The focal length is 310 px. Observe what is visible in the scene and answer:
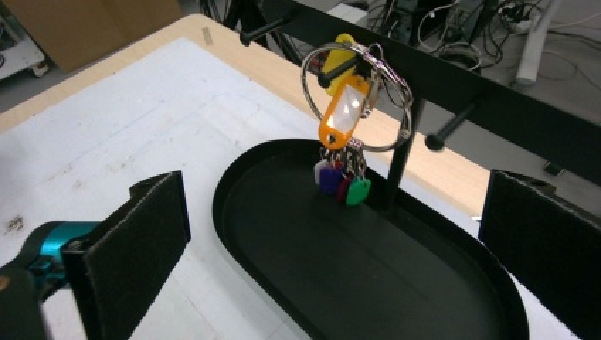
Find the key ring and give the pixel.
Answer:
(357, 99)

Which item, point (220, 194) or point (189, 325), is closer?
point (189, 325)

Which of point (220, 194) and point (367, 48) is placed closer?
point (367, 48)

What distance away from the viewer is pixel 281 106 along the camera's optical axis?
41.7 centimetres

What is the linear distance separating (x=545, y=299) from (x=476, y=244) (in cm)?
21.9

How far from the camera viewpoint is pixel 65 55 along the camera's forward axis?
5.096 feet

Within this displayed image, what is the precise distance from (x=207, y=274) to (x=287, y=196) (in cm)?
11.1

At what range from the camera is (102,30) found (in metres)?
1.603

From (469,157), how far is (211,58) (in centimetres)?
102.5

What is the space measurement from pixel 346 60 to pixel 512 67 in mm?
1592

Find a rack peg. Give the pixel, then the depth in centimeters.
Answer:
(333, 74), 15.9 centimeters

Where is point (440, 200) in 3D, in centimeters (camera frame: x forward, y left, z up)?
(32.0, -14.6, -3.2)

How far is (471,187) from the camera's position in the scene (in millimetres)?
346

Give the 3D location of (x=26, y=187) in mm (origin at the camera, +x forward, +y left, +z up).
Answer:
(375, 336, -22)

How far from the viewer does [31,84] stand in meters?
1.574

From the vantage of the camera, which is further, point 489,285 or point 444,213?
point 444,213

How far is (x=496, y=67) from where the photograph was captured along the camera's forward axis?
1.400 meters

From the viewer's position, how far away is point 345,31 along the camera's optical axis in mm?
183

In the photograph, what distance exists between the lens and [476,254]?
0.271 metres
